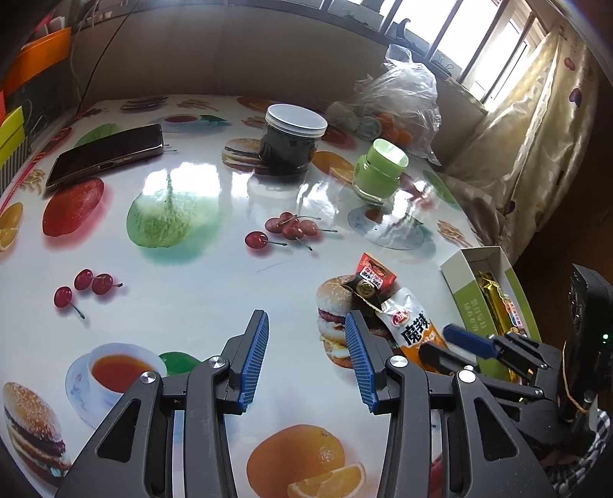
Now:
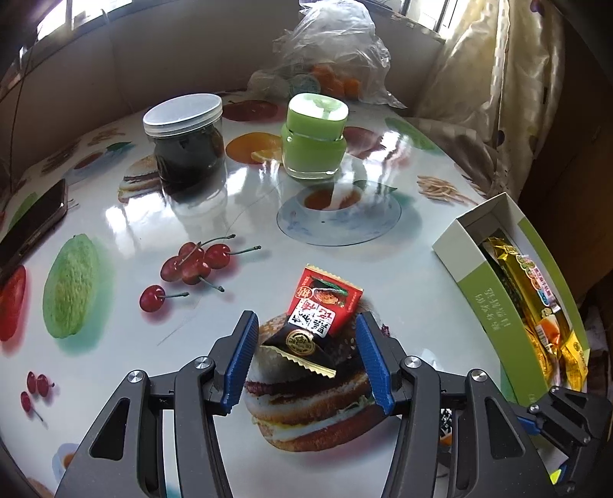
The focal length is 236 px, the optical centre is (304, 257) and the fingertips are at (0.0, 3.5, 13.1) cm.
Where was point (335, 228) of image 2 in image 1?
[383, 236]
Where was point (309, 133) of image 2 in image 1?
[380, 168]
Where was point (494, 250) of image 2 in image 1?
[482, 281]
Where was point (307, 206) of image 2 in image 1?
[366, 216]
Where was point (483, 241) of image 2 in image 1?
[475, 275]
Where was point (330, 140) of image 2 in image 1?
[392, 178]
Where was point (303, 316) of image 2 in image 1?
[367, 274]
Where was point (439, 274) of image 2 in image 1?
[442, 286]
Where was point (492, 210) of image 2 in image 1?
[487, 259]
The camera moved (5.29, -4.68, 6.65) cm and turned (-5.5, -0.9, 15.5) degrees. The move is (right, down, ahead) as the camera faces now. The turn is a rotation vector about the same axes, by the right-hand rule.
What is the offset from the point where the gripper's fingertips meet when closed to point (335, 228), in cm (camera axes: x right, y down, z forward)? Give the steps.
Match in image 1: (383, 236)
Lens distortion: too large to triangulate
Estimated depth ≈ 17.1 cm
Right of the camera = (x - centre x) · depth / focal length = (335 - 304) · 17.1 / 236 = 2.2 cm
Down from the camera = (y - centre y) · depth / focal length = (228 - 257) · 17.1 / 236 = -2.1 cm
Offset = (right, down, depth) - fingertips = (2.2, -2.1, 17.1) - (0.0, 3.5, 13.1) = (2.2, -5.6, 4.0) cm
Between the fingers? no
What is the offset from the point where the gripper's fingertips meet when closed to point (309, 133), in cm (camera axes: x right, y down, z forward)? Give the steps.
Match in image 1: (380, 168)
Lens distortion: too large to triangulate
Estimated depth ≈ 15.9 cm
Right of the camera ≈ 0.4 cm
Down from the camera ≈ -9.3 cm
Offset = (right, down, depth) - fingertips = (0.4, -9.3, 15.9) - (0.0, 3.5, 13.1) = (0.4, -12.8, 2.8) cm
Between the fingers? no
